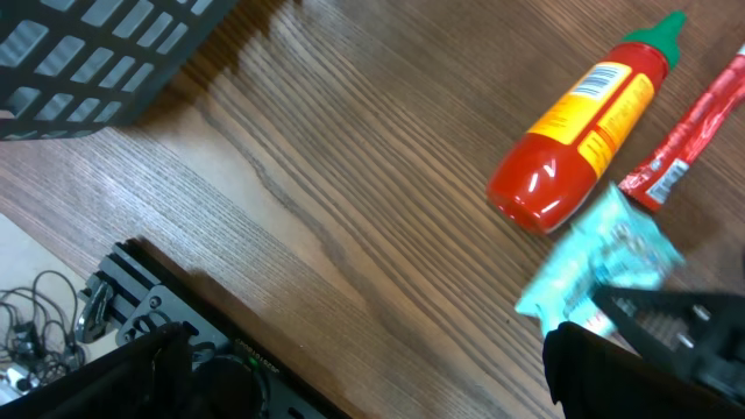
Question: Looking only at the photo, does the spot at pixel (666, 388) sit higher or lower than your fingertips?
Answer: Lower.

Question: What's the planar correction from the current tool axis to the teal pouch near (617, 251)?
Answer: 7.1 inches to the right, 3.0 inches down.

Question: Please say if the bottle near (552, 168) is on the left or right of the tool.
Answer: Right.

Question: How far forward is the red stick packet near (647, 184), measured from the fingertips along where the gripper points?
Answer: 7.8 inches.

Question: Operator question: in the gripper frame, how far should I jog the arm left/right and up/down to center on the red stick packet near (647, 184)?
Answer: 8.3 inches to the right, 1.4 inches down.

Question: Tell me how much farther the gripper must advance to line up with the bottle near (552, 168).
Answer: 6.5 inches.

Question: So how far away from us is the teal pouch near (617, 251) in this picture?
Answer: 10.9 inches.

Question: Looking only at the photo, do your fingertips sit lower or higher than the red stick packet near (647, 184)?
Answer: Lower.

